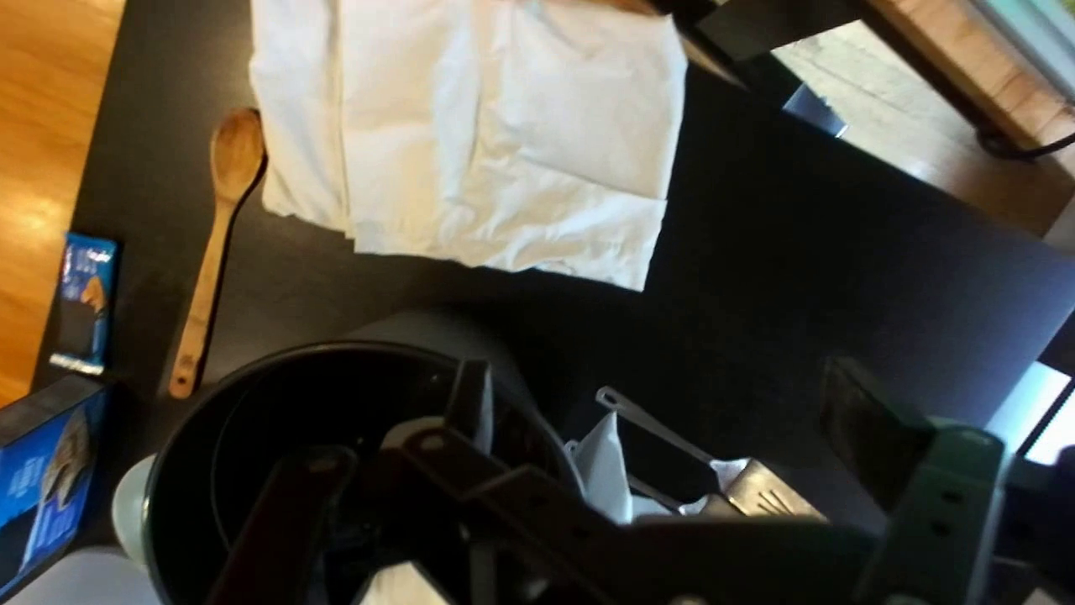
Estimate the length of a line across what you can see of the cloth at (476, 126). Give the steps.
True span ≈ 37.3 cm
Edges: (257, 97), (674, 153)
Span in the image = √((674 − 257)² + (153 − 97)²) = 421 px
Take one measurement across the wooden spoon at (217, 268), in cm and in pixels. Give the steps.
True span ≈ 25.6 cm
Edges: (202, 356), (245, 109)
Span in the image = √((245 − 202)² + (356 − 109)²) = 251 px
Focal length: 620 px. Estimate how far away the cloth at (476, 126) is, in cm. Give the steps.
Depth = focal length × true span ÷ span in the image = 620 × 37.3 ÷ 421 = 54.9 cm
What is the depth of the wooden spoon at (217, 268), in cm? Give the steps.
Depth = focal length × true span ÷ span in the image = 620 × 25.6 ÷ 251 = 63.2 cm
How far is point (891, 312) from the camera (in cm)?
62.0
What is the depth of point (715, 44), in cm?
115.0
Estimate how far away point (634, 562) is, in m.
0.077
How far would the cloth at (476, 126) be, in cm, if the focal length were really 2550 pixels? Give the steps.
Depth = focal length × true span ÷ span in the image = 2550 × 37.3 ÷ 421 = 225.9 cm
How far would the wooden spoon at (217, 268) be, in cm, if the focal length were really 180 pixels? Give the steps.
Depth = focal length × true span ÷ span in the image = 180 × 25.6 ÷ 251 = 18.4 cm
